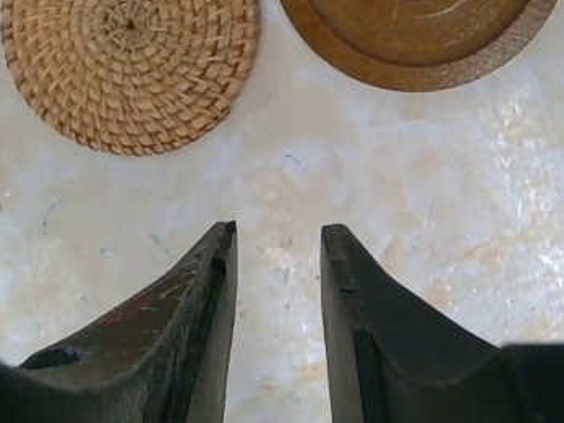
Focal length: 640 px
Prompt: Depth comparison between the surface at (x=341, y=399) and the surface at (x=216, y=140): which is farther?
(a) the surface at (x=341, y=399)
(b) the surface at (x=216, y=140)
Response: (b)

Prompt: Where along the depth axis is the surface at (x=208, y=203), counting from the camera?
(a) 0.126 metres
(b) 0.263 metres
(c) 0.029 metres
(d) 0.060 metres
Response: (b)

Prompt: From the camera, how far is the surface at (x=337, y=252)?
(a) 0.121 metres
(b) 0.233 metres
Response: (a)

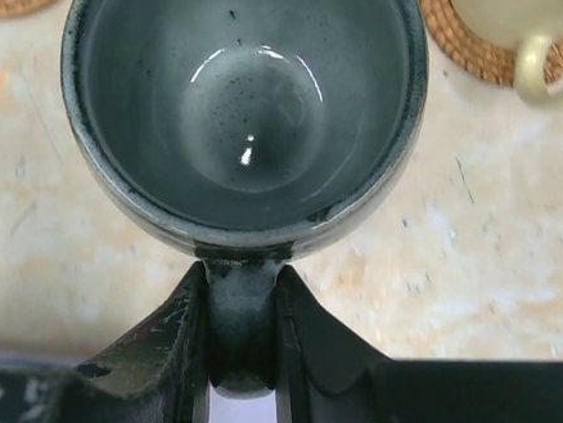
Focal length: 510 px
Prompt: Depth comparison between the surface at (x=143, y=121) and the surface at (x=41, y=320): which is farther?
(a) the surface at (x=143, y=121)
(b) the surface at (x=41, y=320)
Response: (b)

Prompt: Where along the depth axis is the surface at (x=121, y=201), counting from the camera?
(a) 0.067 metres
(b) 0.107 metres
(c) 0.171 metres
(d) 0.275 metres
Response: (b)

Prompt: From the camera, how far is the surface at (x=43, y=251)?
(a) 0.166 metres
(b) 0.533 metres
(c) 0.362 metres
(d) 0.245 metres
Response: (d)

